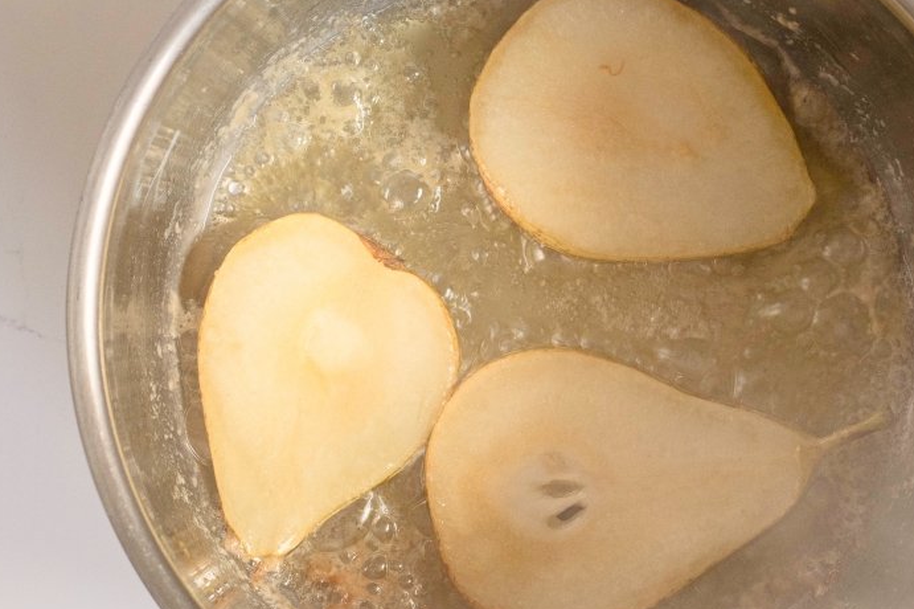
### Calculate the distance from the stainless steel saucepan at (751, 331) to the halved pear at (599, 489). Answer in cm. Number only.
5.1

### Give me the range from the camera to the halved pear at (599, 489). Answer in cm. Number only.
35.5

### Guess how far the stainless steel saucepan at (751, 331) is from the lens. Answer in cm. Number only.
36.7

